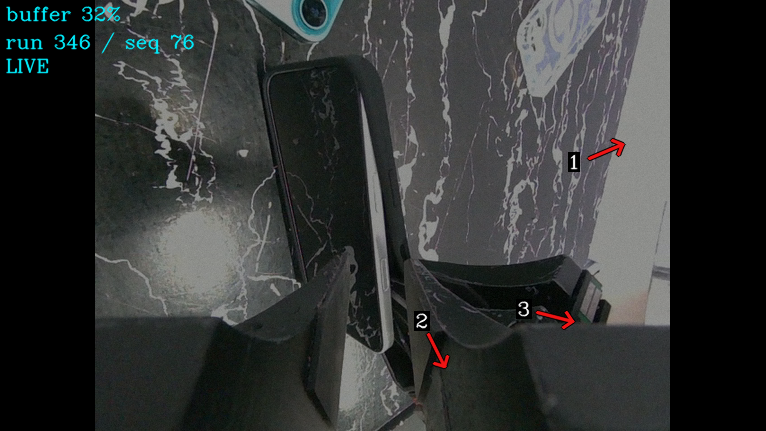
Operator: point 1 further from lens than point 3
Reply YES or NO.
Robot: YES
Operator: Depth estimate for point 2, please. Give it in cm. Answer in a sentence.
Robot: Looking through the camera, point 2 is about 7.7 cm away.
